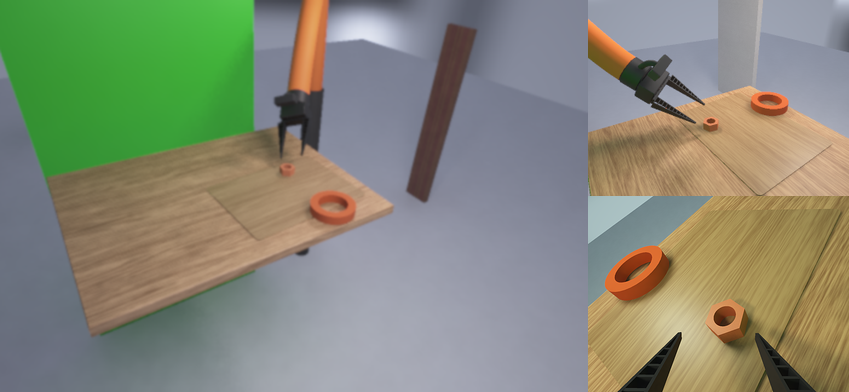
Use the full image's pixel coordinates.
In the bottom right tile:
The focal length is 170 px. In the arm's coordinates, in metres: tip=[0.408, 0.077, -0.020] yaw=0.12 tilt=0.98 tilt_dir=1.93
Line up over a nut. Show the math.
Nut: pixel (723, 312)
Where the gripper would land if it went straight down: (730, 351)
Offset right in the picture ≈ -0.004 m
Offset up in the picture ≈ 0.042 m
Picture right, in the arm's axes = (cos(yaw), sin(yaw)) = (cos(0.12), sin(0.12)) = (0.993, 0.120)
Picture up, in the arm's axes = (-sin(yaw), cos(yaw)) = (-0.120, 0.993)
Move = offset right · picture right + offset up · picture up = -0.004 · (0.993, 0.120) + 0.042 · (-0.120, 0.993) = (-0.009, 0.041) m
Goal = tip + move = (0.408, 0.077) + (-0.009, 0.041) = (0.399, 0.118) m
Length of the move = √((-0.009)² + 0.041²) = 0.042 m
Lined up before the move (within 0.02 m)? 0.042 ≥ 0.02, so no
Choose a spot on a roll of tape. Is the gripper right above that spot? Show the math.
Roll of tape: pixel (642, 280)
Where the gripper would land if it went straight down: (730, 351)
Offset right in the picture ≈ -0.132 m
Offset up in the picture ≈ 0.119 m
Picture right, in the arm's axes = (cos(yaw), sin(yaw)) = (cos(0.12), sin(0.12)) = (0.993, 0.120)
Picture up, in the arm's axes = (-sin(yaw), cos(yaw)) = (-0.120, 0.993)
Move = offset right · picture right + offset up · picture up = -0.132 · (0.993, 0.120) + 0.119 · (-0.120, 0.993) = (-0.145, 0.102) m
Goal = tip + move = (0.408, 0.077) + (-0.145, 0.102) = (0.263, 0.179) m
Length of the move = √((-0.145)² + 0.102²) = 0.177 m
Lined up (within 0.02 m)? 0.177 ≥ 0.02, so no
